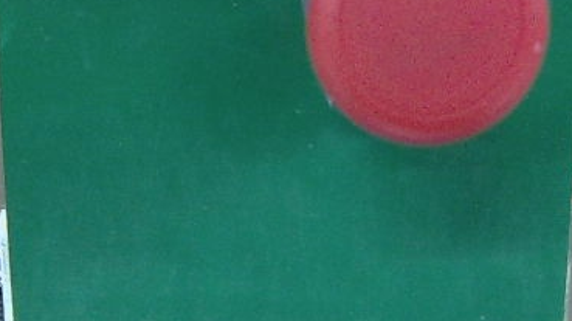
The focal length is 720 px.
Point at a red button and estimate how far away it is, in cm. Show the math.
Location: (430, 22)
Opposite edges: (306, 22), (549, 22)
Size in the image = 549 − 306 = 243 px
Real size ≈ 5.6 cm
Distance from the camera = focal length × real size ÷ size in the image = 720 × 5.6 ÷ 243 = 16.6 cm
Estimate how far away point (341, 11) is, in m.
0.16
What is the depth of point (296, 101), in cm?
18.5
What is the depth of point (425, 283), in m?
0.20
